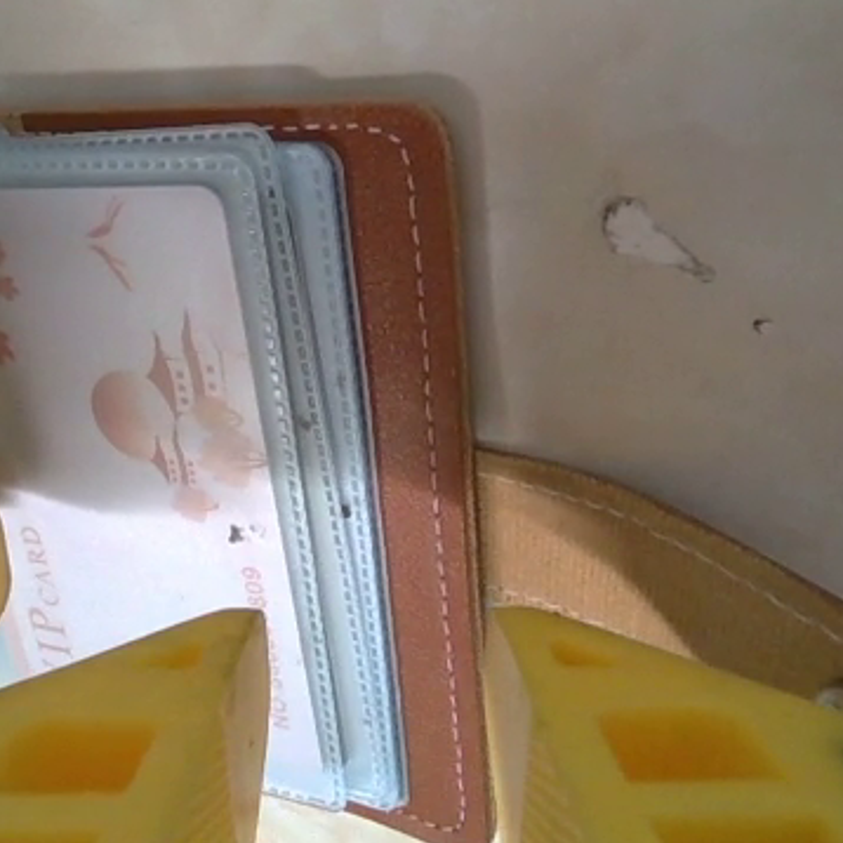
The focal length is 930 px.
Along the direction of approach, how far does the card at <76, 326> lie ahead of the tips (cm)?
3.3
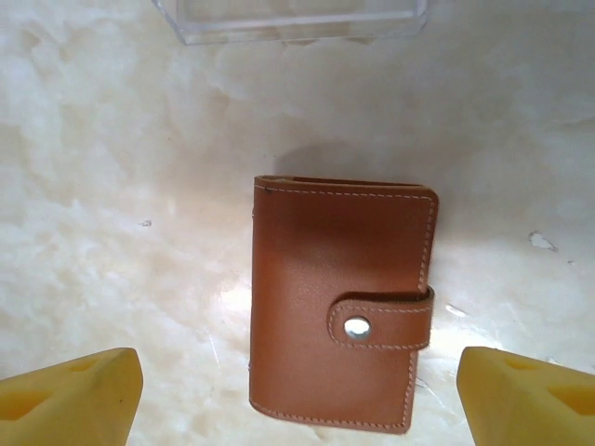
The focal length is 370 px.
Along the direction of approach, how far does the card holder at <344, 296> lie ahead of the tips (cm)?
4.6
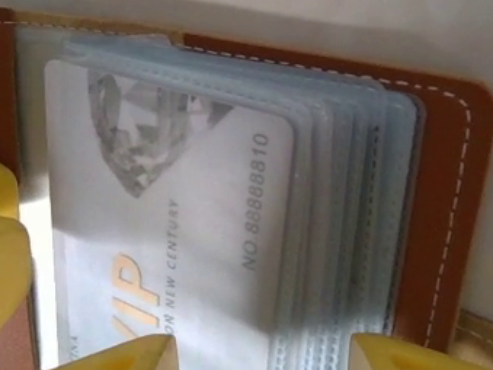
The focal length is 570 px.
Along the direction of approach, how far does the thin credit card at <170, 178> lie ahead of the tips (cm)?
2.0
